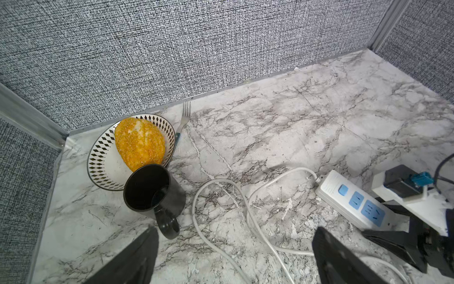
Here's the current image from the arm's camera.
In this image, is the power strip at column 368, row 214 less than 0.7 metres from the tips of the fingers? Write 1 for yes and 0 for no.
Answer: 1
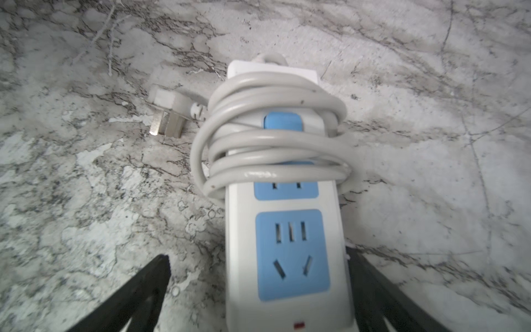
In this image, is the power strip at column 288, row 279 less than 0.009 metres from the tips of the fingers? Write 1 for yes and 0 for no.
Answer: 0
